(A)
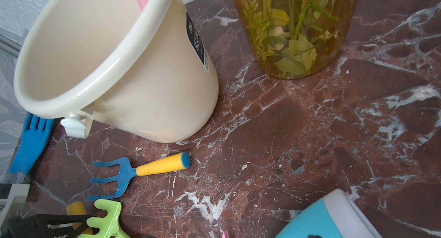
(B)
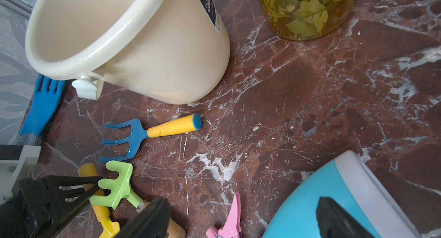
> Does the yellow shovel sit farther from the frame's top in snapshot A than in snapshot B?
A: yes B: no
A
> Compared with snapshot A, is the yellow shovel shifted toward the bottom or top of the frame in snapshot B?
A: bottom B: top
B
